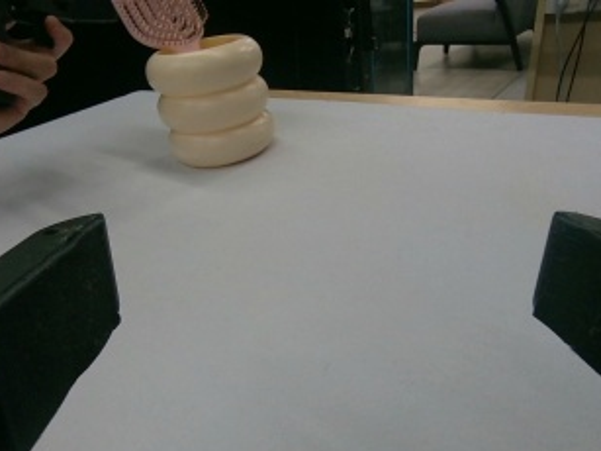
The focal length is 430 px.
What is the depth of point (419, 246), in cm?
24.4
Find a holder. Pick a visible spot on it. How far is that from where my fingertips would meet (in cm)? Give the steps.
Where the fingertips would meet: at (328, 259), depth ≈ 11.2 cm
Holder: at (212, 97), depth ≈ 35.6 cm
Forward = object depth - fingertip depth = 35.6 - 11.2 = 24.4 cm
Right of the fingertips ≈ -7.8 cm
Down from the fingertips ≈ -12.2 cm
Total distance = sqrt(forward^2 + right^2 + down^2) = sqrt(24.4^2 + (-7.8)^2 + (-12.2)^2) = 28.4 cm
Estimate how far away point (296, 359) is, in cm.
18.8
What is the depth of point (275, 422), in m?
0.163
